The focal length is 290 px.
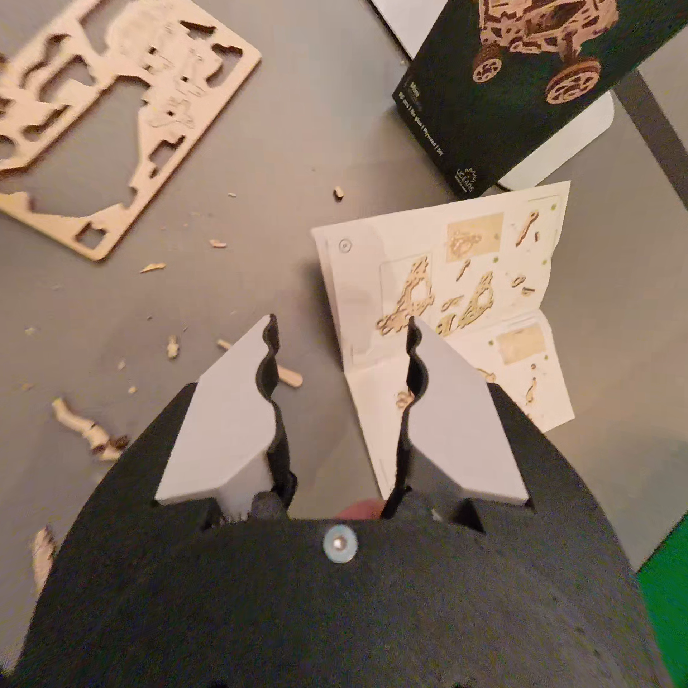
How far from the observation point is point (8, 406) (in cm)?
13.9

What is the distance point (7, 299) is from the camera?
0.144 meters

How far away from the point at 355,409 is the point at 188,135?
192 mm

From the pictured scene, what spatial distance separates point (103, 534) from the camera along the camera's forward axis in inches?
2.11

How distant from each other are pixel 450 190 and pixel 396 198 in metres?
0.046

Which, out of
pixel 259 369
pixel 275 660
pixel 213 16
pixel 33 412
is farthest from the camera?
pixel 213 16

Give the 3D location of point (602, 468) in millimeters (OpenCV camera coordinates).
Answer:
(202, 97, 226)

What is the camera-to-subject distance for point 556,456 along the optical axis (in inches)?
2.71

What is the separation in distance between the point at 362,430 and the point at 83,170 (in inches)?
8.49

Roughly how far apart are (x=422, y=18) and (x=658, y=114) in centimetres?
25.9

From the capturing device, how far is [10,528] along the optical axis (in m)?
0.134

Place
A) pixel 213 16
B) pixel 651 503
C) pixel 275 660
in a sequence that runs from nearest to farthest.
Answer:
pixel 275 660, pixel 213 16, pixel 651 503

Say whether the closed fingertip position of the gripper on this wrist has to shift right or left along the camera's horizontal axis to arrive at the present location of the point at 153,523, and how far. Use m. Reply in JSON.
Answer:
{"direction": "left", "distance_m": 0.037}

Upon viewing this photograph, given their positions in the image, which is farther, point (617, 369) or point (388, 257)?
point (617, 369)

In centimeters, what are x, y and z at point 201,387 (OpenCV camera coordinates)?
(-4.3, 1.3, 8.8)

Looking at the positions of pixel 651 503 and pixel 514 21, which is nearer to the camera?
pixel 514 21

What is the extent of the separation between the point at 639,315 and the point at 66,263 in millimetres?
416

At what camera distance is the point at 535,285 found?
0.682 feet

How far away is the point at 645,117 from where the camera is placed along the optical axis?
0.280 meters

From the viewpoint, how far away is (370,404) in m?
0.184

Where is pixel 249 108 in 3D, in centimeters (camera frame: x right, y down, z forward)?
(-6.0, -15.1, 18.5)

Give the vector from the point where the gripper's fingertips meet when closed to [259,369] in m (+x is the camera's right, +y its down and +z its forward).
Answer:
(-0.028, 0.023, -0.058)

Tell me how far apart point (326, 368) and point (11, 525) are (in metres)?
0.166

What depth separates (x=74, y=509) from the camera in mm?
141

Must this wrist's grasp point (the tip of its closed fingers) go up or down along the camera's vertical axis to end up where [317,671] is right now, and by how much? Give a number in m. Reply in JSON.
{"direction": "down", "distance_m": 0.057}

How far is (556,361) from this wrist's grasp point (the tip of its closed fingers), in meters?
0.179

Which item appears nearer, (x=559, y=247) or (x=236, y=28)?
(x=236, y=28)
